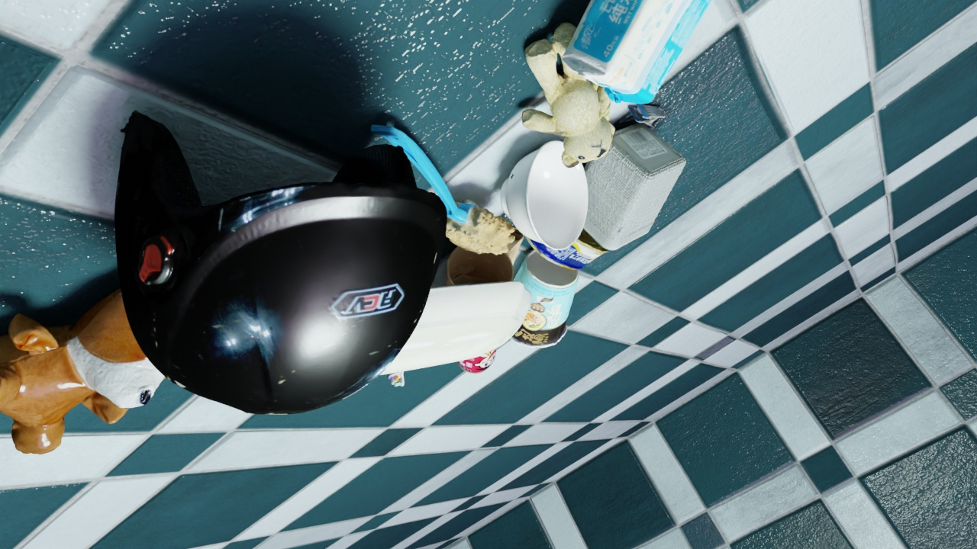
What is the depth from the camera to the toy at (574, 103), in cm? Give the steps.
Edges: (534, 42), (591, 161)
True span across the line of sight ≈ 12.6 cm
Span in the image = sqrt((591 - 534)^2 + (161 - 42)^2) = 132 px
Focal length ≈ 700 px
Distance from the camera = focal length * true span / span in the image = 700 * 12.6 / 132 = 66.8 cm
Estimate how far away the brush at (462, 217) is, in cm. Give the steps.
Edges: (371, 130), (509, 250)
True span across the line of sight ≈ 18.9 cm
Span in the image = sqrt((509 - 371)^2 + (250 - 130)^2) = 183 px
Distance from the camera = focal length * true span / span in the image = 700 * 18.9 / 183 = 72.3 cm
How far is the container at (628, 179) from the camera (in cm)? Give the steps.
Edges: (666, 142), (587, 233)
True span across the line of sight ≈ 14.2 cm
Span in the image = sqrt((666 - 587)^2 + (233 - 142)^2) = 121 px
Distance from the camera = focal length * true span / span in the image = 700 * 14.2 / 121 = 82.1 cm
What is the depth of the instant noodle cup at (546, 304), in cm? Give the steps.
Edges: (538, 252), (538, 347)
True span across the line of sight ≈ 13.5 cm
Span in the image = 347 - 252 = 95 px
Distance from the camera = focal length * true span / span in the image = 700 * 13.5 / 95 = 99.5 cm
